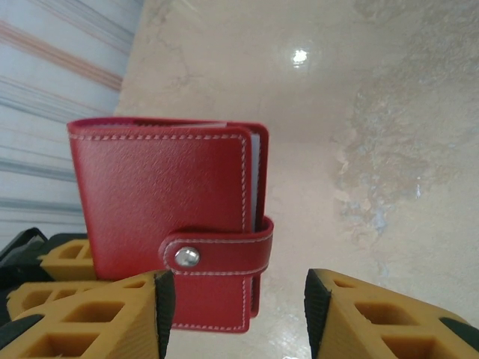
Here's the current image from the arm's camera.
- the card holder seen at 168,217 relative to gripper: 2.8 centimeters left; 0.6 centimeters up; 2.8 centimeters forward
- side offset the snapped strap seen at 218,250: 0.9 centimeters left
